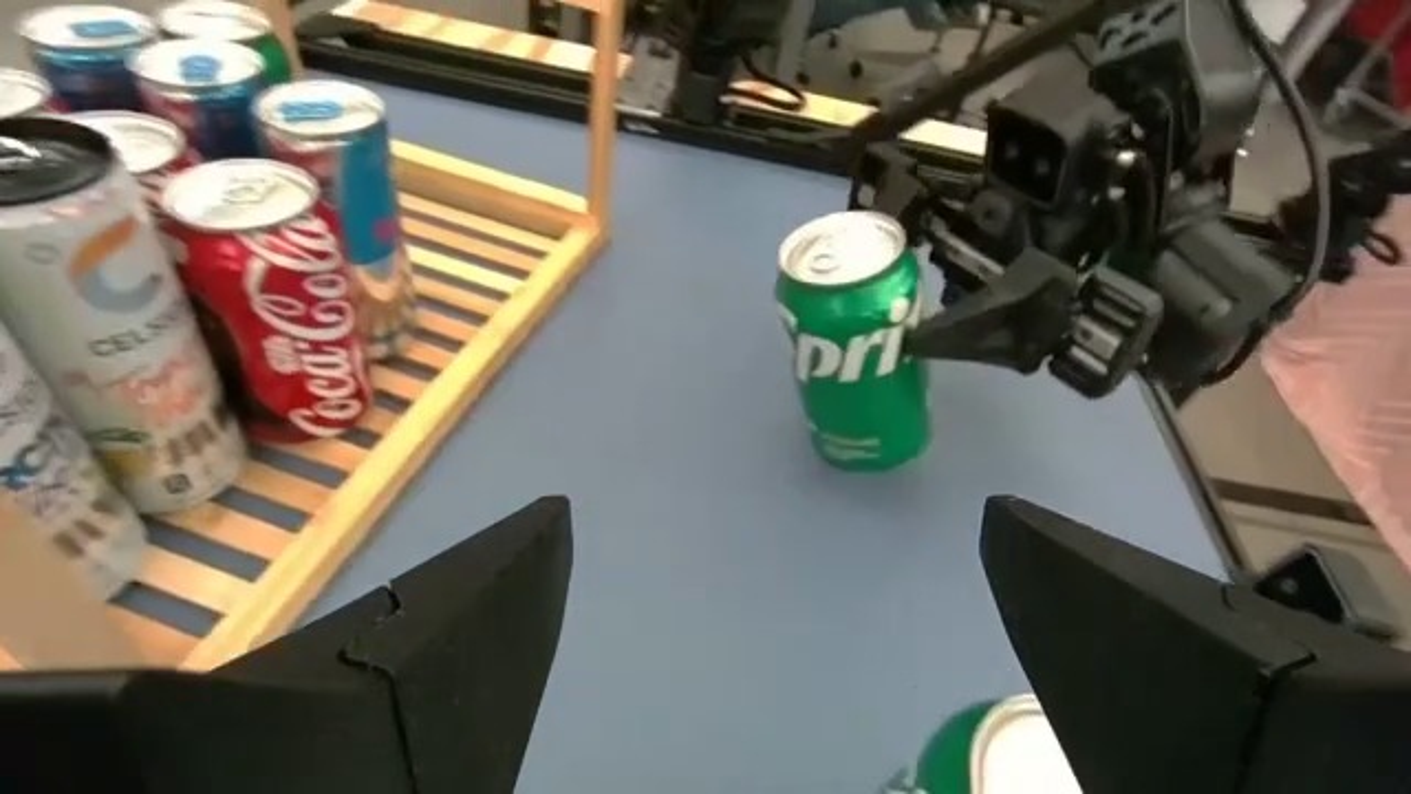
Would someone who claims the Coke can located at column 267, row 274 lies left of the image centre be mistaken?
no
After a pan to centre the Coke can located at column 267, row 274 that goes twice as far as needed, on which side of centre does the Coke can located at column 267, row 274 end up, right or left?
right
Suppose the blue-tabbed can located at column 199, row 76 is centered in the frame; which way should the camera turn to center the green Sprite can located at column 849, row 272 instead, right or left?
right
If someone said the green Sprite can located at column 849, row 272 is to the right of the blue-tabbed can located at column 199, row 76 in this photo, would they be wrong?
no
